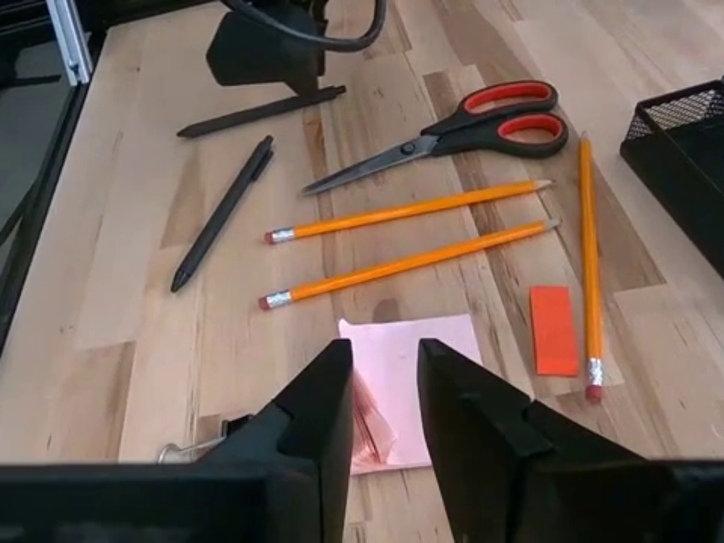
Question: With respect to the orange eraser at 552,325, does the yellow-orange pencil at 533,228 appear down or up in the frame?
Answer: up

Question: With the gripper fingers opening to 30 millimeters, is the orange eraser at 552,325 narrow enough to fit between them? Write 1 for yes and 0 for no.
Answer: 1

